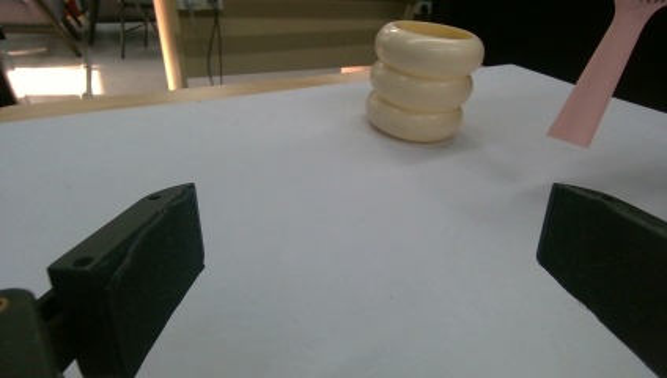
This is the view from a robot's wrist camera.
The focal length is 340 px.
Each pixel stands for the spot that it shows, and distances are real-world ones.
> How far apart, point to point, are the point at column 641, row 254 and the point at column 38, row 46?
About 3806 millimeters apart.
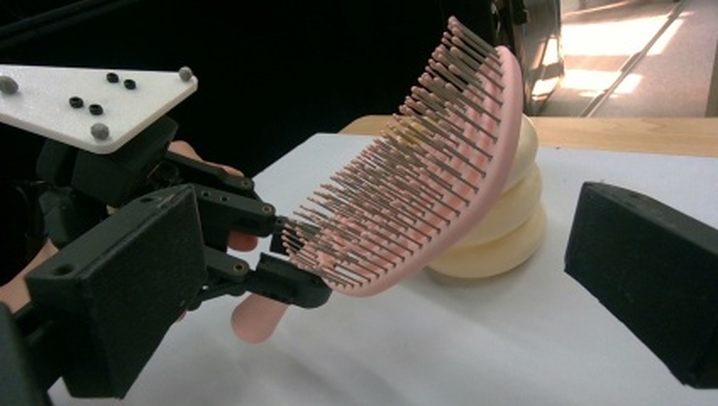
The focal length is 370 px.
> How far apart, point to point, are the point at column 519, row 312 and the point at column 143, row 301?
About 225 millimeters apart.
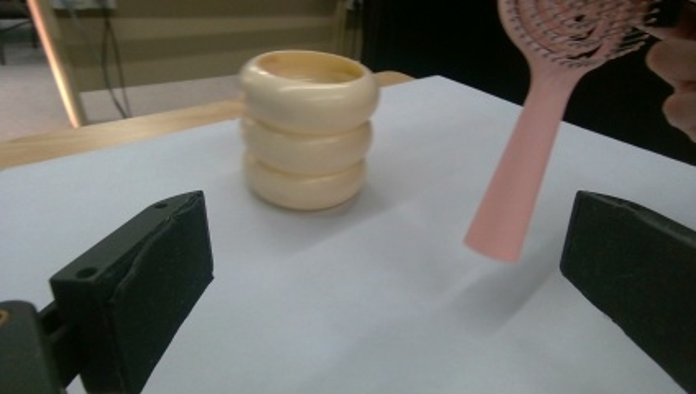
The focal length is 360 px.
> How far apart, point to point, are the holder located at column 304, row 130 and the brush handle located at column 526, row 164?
About 135 millimeters apart.
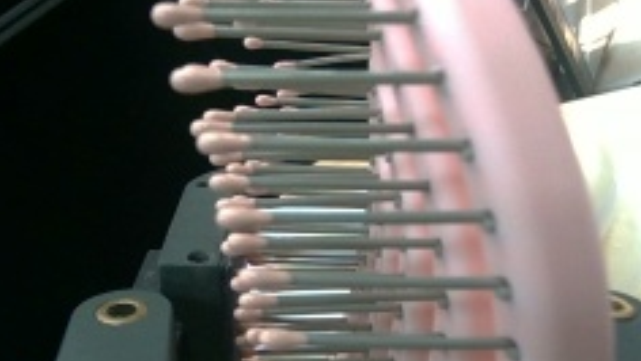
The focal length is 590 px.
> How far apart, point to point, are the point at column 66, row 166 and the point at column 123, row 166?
About 116 millimeters apart.
